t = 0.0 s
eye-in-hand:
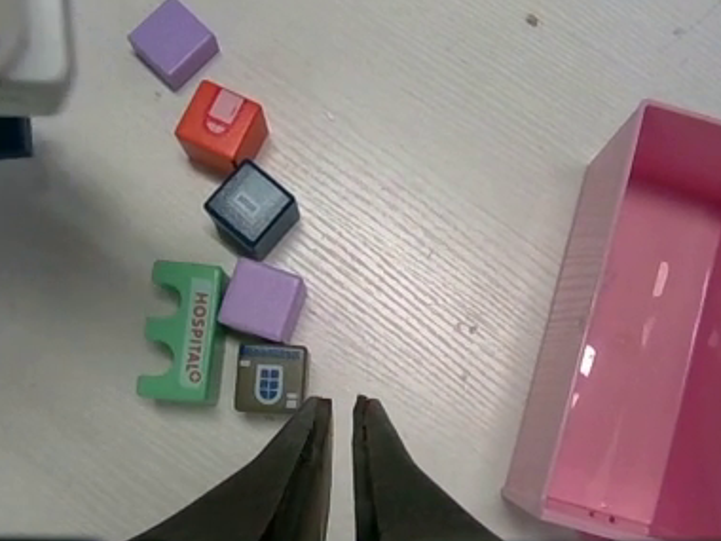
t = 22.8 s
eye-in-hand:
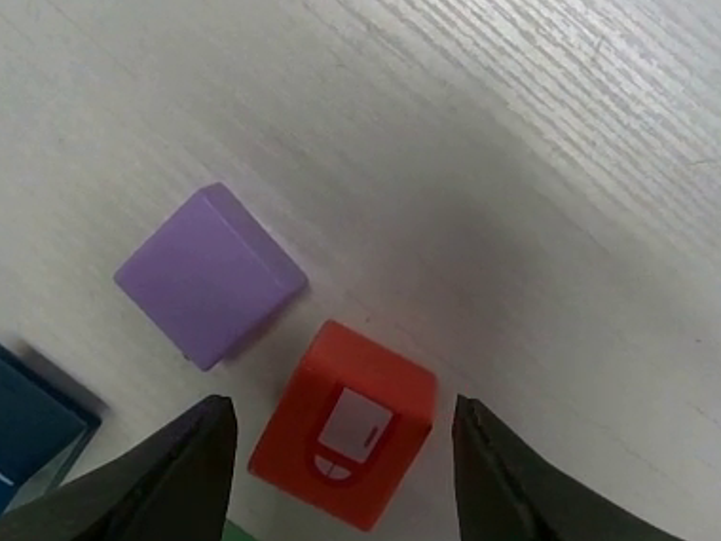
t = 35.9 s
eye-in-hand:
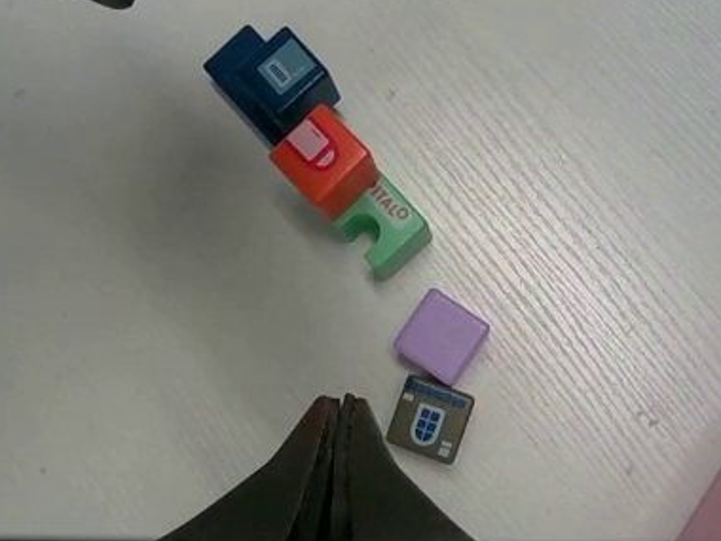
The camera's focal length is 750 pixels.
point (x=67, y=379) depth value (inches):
14.0
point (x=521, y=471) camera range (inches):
12.5
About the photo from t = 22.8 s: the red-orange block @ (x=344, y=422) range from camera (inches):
5.8
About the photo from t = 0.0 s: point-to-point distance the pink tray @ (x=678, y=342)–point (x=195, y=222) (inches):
9.2
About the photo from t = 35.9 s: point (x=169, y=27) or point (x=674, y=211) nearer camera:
point (x=674, y=211)
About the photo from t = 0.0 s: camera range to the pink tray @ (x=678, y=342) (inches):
13.6
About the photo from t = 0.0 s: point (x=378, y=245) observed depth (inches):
14.0
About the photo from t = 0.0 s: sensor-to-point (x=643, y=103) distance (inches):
11.6
